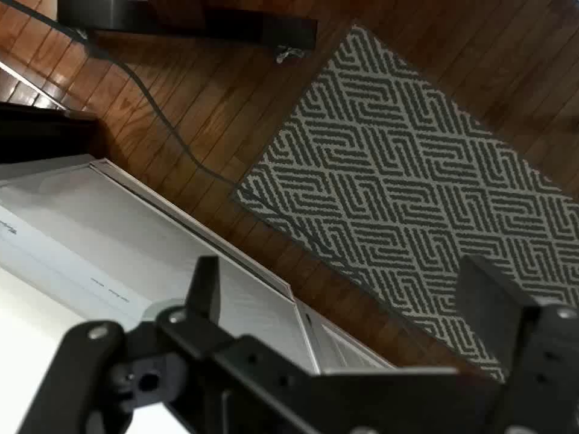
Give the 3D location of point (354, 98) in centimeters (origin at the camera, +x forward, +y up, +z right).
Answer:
(131.7, 34.7, 18.9)

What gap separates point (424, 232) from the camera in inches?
56.53

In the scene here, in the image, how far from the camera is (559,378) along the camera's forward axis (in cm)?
8.9

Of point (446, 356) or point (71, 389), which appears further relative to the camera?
point (446, 356)

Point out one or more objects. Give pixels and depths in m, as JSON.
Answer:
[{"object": "patterned rug", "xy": [409, 174], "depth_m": 1.389}]

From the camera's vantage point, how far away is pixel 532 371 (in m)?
0.091

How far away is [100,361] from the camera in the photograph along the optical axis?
9.4cm

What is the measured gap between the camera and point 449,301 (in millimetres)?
1495

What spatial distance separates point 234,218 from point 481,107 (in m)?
0.809

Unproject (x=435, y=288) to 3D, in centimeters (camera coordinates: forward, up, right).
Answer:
(148.0, -23.3, 47.1)

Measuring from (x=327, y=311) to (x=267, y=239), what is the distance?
31.6 centimetres

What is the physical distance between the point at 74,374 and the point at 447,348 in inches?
62.87

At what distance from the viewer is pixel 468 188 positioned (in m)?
1.420

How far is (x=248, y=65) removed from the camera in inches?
49.48

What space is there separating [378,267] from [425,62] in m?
0.632

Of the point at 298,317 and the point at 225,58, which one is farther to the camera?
the point at 225,58

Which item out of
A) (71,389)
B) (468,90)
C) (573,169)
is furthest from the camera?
(573,169)

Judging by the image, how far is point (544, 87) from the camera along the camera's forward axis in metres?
1.379
